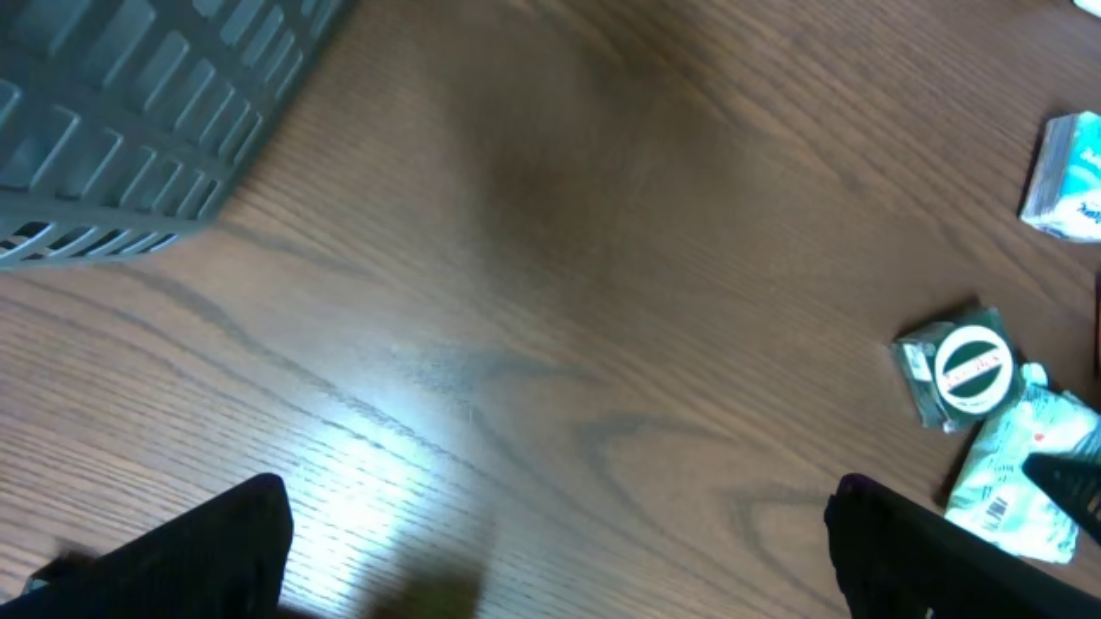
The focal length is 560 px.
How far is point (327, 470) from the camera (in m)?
0.32
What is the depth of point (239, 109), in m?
0.25
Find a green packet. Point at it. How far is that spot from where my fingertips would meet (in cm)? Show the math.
Where the fingertips would meet: at (549, 508), depth ≈ 9.5 cm
Green packet: at (957, 361), depth ≈ 35.2 cm
Forward = object depth - fingertip depth = 35.2 - 9.5 = 25.7 cm
Right of the fingertips ≈ 25.7 cm
Down from the fingertips ≈ -0.1 cm
Distance = sqrt(forward^2 + right^2 + down^2) = sqrt(25.7^2 + 25.7^2 + (-0.1)^2) = 36.3 cm
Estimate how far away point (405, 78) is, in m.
0.32
